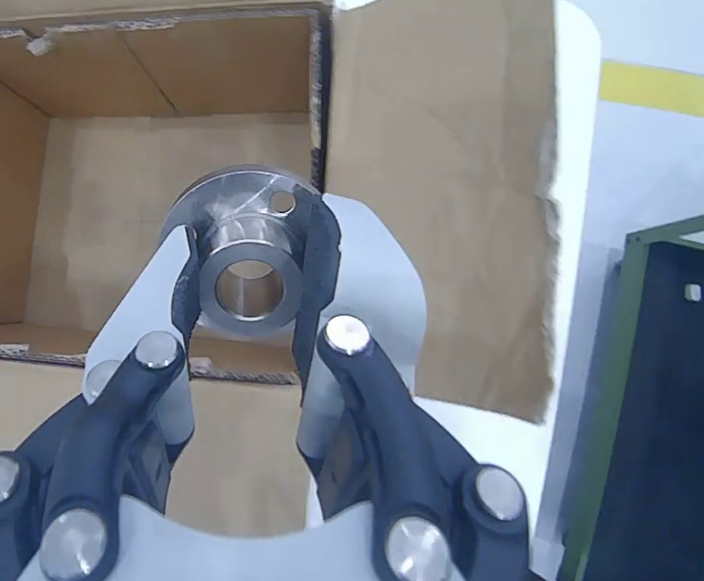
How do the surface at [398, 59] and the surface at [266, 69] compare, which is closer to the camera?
surface at [398, 59]
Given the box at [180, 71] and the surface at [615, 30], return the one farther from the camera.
surface at [615, 30]
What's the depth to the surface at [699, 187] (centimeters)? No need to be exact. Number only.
108
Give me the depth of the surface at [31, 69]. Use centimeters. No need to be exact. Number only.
31
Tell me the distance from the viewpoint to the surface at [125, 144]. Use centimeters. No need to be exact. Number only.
42
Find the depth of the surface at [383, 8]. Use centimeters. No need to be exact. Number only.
25
